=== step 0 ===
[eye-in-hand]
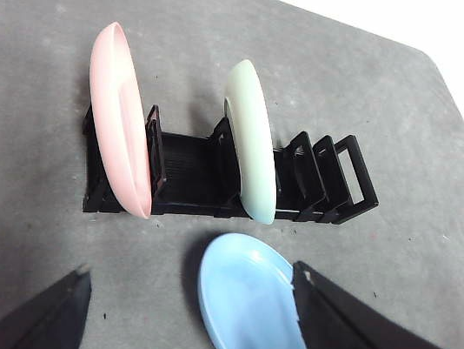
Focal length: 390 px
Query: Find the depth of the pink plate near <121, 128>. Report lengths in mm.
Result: 323 millimeters
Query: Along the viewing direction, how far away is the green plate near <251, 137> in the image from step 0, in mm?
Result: 389 millimeters
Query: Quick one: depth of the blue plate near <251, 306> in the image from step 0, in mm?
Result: 487 millimeters
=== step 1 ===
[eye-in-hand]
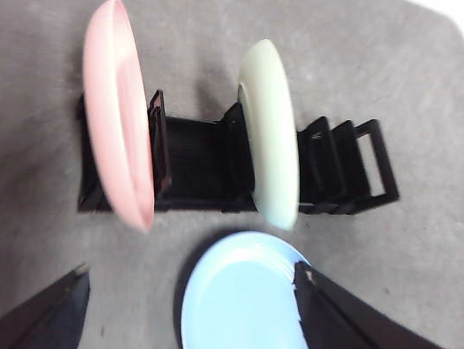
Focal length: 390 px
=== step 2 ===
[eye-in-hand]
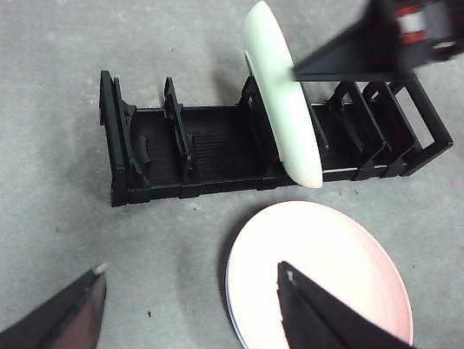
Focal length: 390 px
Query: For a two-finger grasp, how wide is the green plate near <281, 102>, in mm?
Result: 38 millimeters
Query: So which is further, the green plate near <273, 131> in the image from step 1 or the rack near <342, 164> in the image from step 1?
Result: The rack
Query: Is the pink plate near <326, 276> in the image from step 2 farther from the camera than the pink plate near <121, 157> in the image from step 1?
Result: Yes
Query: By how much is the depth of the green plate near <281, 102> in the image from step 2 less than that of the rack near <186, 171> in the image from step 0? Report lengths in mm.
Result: 202 millimeters
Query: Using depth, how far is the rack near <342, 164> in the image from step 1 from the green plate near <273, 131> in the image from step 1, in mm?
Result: 251 millimeters
